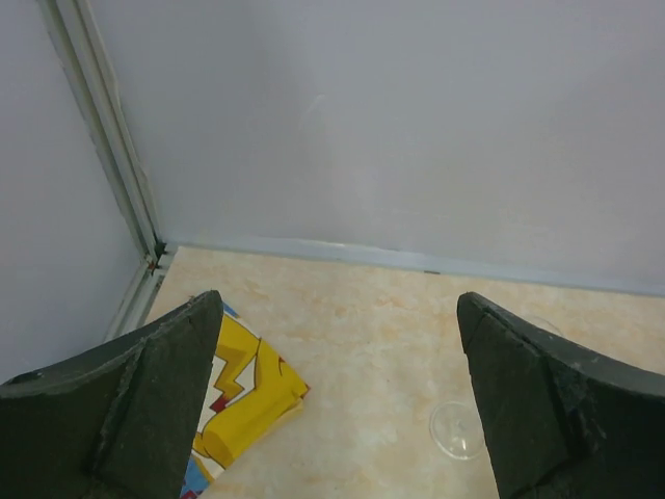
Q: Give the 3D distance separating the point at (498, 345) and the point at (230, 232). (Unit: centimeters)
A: 58.9
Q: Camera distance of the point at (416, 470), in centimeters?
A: 44.8
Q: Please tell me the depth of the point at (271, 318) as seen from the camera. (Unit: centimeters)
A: 56.3
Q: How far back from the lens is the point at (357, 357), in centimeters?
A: 53.6
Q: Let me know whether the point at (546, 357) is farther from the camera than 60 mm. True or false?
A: true
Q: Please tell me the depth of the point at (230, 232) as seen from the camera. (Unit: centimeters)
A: 65.6
